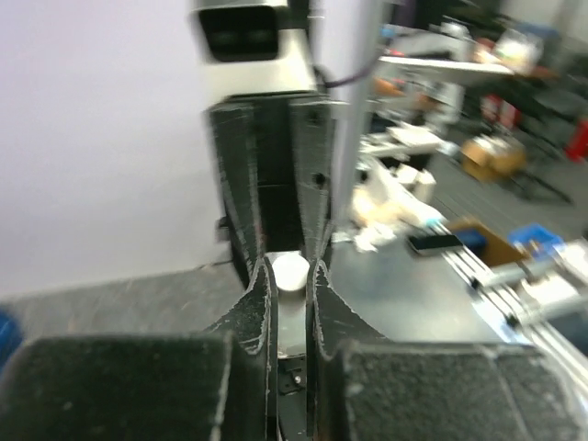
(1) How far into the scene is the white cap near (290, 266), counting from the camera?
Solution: Approximately 133 millimetres.
